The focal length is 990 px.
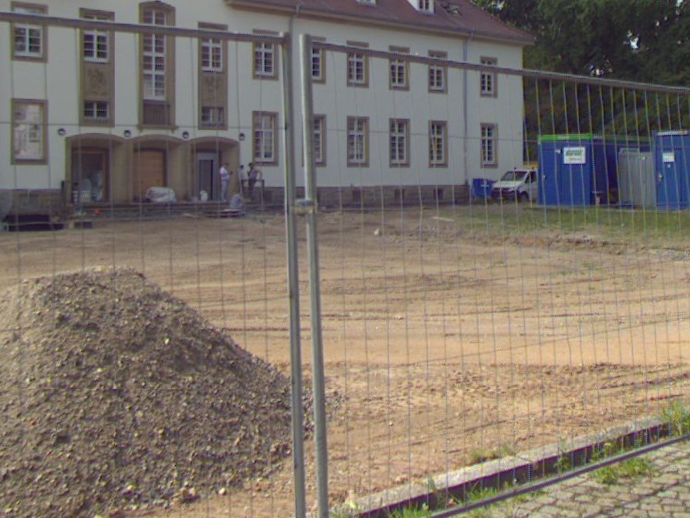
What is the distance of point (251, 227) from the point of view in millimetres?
35494

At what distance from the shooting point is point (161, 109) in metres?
42.9

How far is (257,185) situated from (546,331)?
113 feet

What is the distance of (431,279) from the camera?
19058 mm

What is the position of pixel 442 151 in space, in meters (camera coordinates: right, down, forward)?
(5.38, -5.74, 54.72)

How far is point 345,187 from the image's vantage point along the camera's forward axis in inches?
1963

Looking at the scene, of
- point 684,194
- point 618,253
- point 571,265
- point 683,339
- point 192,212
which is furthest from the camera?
point 192,212

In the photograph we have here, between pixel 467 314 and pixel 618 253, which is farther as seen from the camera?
pixel 618 253

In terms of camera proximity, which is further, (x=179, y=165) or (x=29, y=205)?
(x=179, y=165)

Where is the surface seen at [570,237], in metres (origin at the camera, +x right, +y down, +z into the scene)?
(6.47, -0.63, 28.63)

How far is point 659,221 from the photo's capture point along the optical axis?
99.8 ft

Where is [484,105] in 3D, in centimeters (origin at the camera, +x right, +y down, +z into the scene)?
(803, -851, 5648)

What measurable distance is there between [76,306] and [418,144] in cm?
4706

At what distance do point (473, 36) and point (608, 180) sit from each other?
19.1 m

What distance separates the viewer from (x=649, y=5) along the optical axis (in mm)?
67501

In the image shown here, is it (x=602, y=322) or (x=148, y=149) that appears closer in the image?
(x=602, y=322)

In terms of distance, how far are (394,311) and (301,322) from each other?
6.49 ft

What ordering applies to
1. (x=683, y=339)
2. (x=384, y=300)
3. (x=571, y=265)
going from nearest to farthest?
1. (x=683, y=339)
2. (x=384, y=300)
3. (x=571, y=265)

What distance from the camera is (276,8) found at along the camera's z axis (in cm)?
4624

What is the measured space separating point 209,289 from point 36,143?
2437cm

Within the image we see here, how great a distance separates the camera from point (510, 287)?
1800 cm

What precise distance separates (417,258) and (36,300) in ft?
56.2

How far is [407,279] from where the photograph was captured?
1913cm
